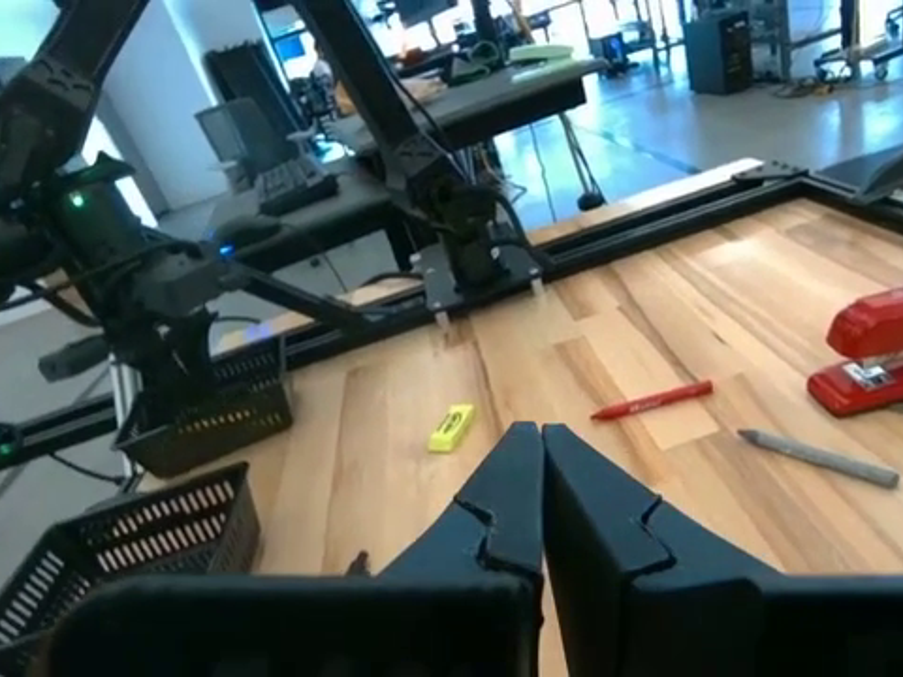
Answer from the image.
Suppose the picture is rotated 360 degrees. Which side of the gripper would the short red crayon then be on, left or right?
right
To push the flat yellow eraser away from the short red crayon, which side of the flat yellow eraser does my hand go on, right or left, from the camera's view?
right
